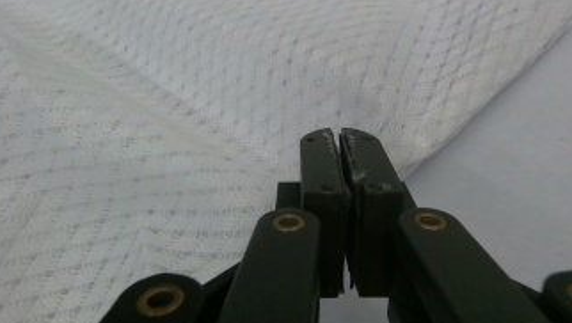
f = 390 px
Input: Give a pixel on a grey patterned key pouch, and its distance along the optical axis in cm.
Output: I can't see the grey patterned key pouch here.
